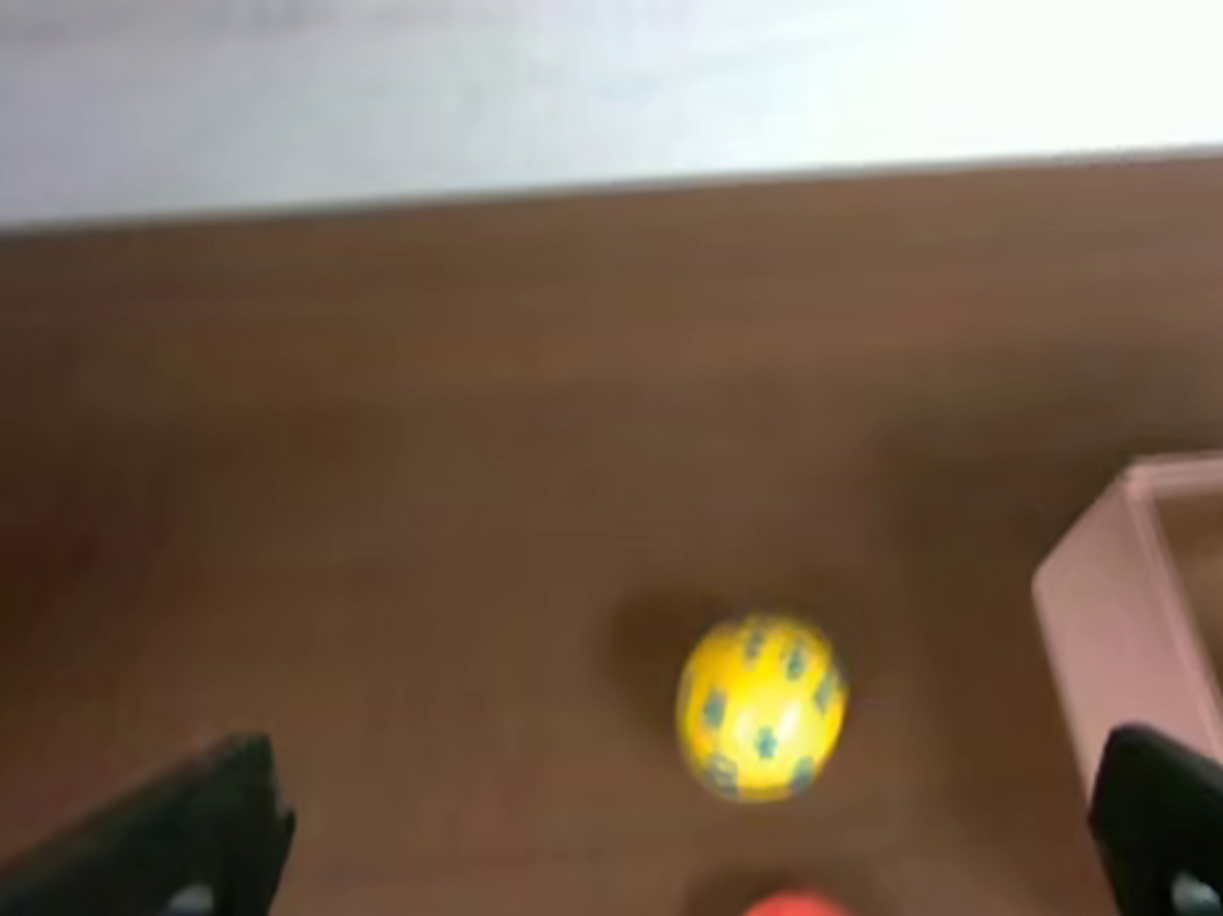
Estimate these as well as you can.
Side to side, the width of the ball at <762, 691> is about 6 cm.
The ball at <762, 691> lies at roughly 32 cm from the camera.
